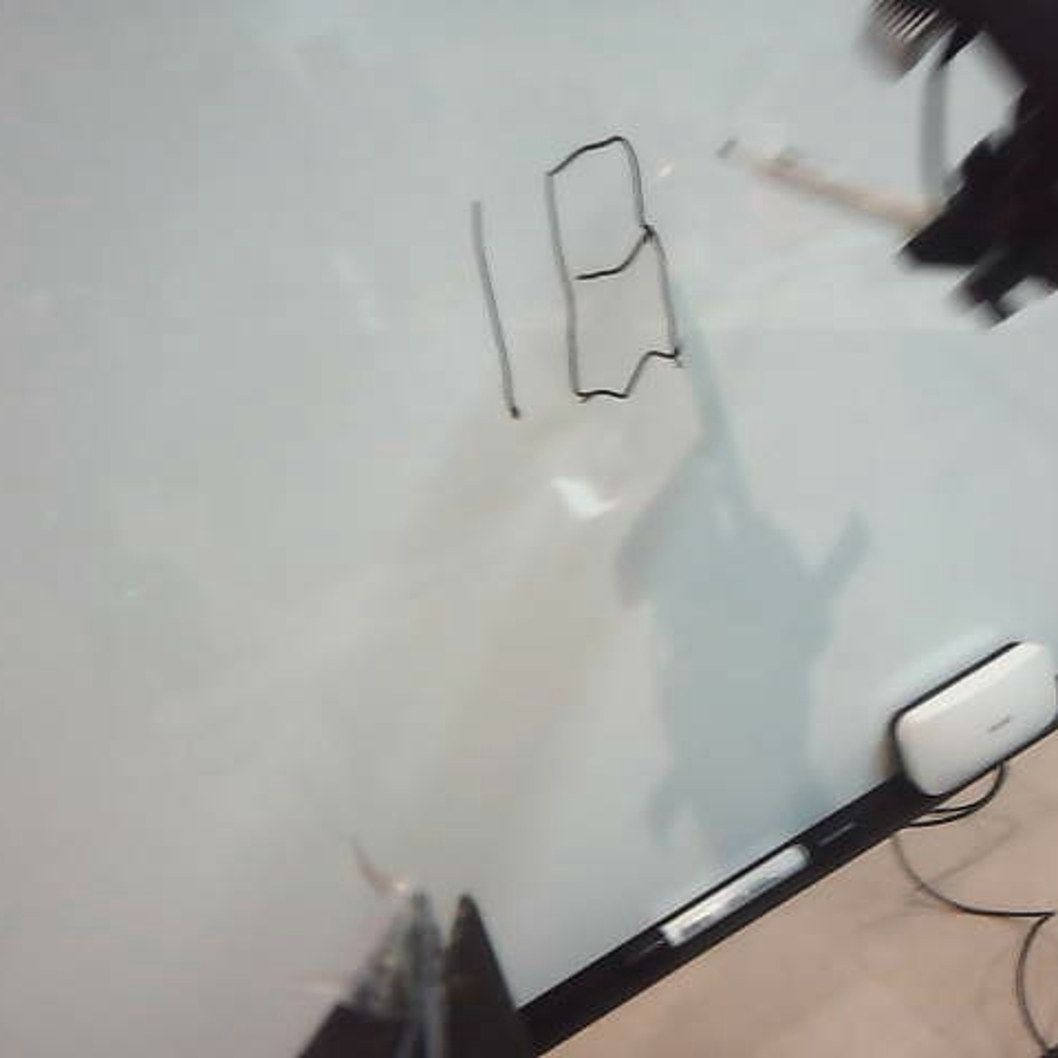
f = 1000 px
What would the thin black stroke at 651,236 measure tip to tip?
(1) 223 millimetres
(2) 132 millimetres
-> 2
